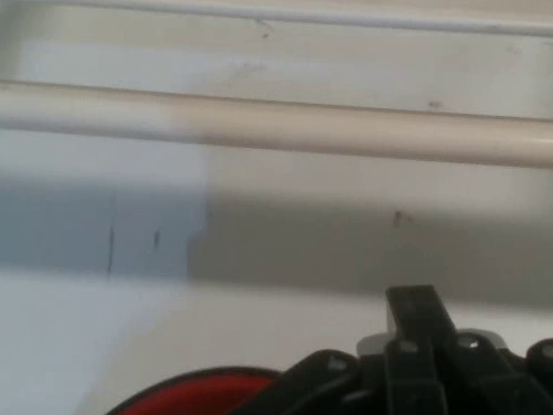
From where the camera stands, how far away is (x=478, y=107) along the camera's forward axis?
396 mm

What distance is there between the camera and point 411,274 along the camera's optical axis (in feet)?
1.157

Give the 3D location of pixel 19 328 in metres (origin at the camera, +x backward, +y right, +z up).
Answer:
(-0.348, -0.132, -0.062)

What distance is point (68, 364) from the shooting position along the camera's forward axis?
0.339 metres

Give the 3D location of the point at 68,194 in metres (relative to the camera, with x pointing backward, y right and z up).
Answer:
(-0.382, -0.117, 0.007)

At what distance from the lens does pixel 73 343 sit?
1.127 feet

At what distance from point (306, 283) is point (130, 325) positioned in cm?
9.3

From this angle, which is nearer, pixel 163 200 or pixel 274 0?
pixel 274 0

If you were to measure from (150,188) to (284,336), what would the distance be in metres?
0.115

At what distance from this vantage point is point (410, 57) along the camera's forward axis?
0.414m

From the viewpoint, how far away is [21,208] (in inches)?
14.92

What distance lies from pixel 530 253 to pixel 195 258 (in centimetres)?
18.0

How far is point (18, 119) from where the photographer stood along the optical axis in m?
0.260

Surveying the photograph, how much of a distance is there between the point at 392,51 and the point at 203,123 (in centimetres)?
20.5

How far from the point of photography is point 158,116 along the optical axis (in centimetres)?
25.2

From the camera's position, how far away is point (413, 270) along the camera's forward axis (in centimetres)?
35.3

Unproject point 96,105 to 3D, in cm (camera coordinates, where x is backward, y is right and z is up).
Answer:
(-25.5, -6.8, 3.9)

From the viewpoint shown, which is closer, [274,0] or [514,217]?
[274,0]

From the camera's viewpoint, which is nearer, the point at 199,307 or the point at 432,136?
the point at 432,136

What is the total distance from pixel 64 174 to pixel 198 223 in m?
0.084

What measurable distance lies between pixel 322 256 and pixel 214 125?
133mm
